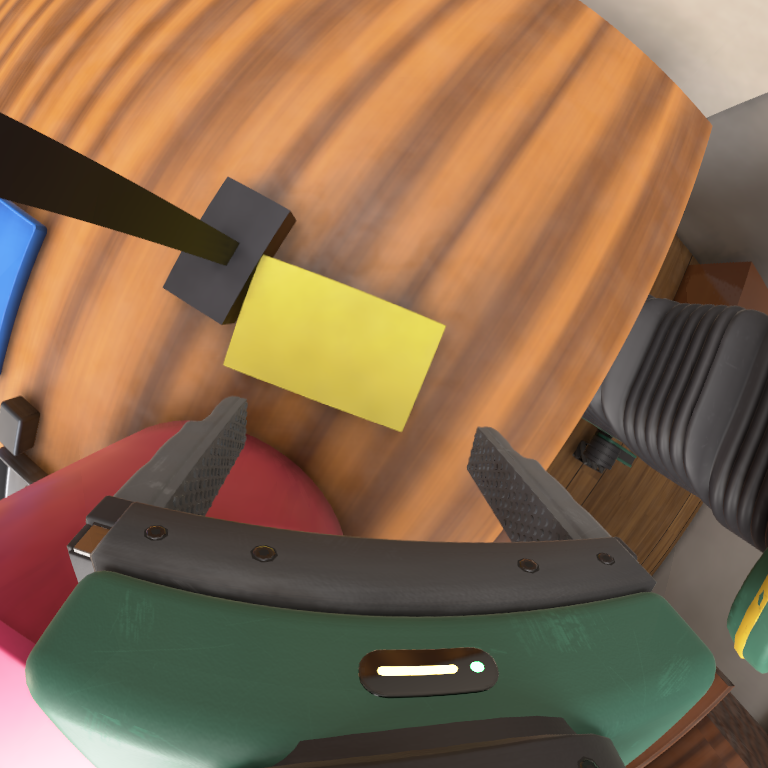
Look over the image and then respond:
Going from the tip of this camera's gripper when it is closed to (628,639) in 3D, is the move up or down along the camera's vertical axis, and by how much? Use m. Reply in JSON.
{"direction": "down", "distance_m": 0.018}

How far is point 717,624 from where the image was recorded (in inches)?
35.36

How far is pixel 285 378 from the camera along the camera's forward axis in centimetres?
29.1

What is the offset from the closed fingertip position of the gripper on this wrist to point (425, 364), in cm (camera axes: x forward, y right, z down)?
(11.4, 4.2, -4.0)

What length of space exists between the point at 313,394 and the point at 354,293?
8.2cm

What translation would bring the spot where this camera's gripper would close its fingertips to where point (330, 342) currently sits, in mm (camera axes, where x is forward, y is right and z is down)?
(105, -29, -56)

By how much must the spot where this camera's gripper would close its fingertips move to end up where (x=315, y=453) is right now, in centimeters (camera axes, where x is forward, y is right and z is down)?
(15.3, -5.0, 3.6)

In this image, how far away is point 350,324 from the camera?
28.7cm

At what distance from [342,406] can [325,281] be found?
0.313ft

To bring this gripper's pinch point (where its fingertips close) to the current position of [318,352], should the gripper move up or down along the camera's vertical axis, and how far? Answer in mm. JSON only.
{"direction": "up", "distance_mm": 49}

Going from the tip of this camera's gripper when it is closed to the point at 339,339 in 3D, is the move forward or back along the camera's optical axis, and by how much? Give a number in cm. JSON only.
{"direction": "forward", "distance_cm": 10.5}

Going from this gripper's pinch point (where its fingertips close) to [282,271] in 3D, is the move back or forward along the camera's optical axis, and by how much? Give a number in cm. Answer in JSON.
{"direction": "forward", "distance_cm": 9.2}

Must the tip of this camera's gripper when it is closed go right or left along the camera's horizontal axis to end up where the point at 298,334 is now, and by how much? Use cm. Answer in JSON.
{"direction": "left", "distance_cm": 5.3}

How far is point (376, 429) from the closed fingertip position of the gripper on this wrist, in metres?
0.15

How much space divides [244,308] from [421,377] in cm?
14.5

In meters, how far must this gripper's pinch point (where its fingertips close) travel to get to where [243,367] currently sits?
0.15

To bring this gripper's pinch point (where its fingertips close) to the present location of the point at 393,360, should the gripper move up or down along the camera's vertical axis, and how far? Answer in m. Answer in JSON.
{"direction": "up", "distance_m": 0.043}

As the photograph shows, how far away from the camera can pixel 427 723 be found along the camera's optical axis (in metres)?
0.03

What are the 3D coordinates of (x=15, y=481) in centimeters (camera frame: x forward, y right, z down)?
(31.1, -44.3, 11.7)

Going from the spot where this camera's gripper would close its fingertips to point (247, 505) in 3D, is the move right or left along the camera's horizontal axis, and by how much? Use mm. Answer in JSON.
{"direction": "left", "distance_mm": 71}
